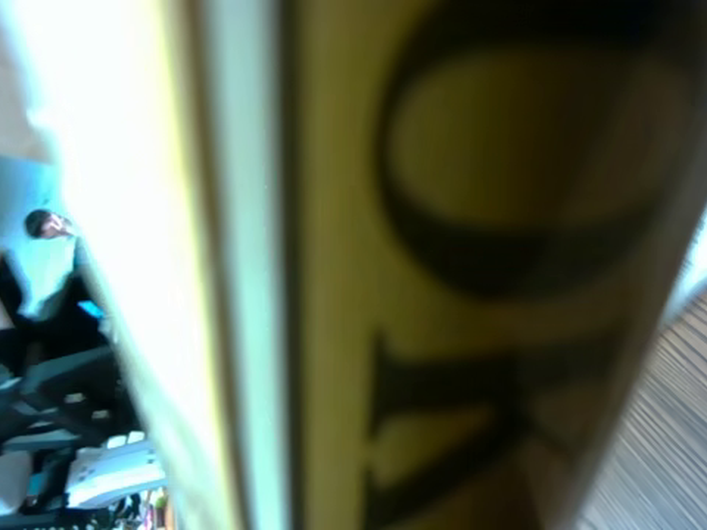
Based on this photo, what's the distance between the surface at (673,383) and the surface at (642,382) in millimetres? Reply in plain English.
It's about 17 millimetres.
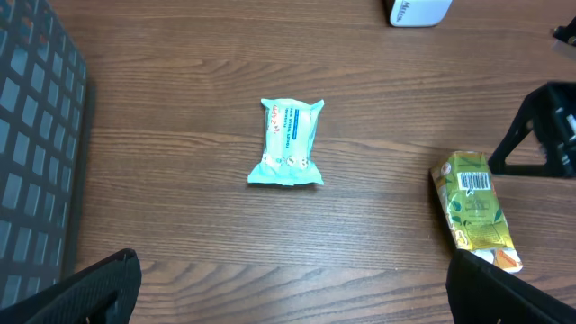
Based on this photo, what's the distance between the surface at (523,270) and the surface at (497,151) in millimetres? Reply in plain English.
It's about 173 millimetres.
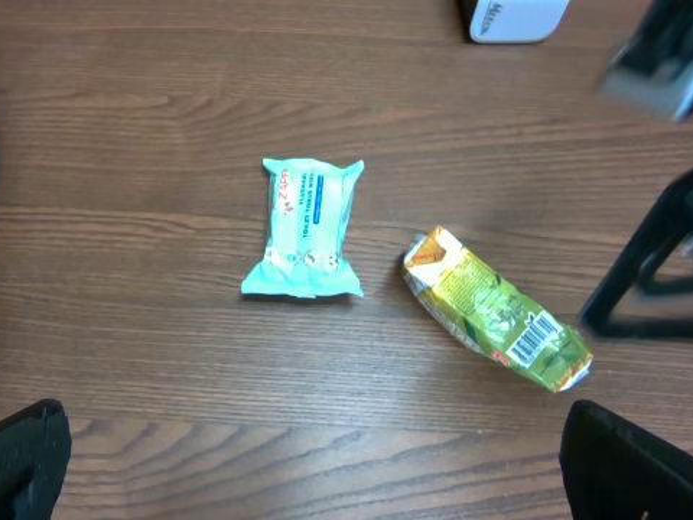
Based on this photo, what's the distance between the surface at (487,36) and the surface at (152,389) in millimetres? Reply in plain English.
It's about 447 millimetres.
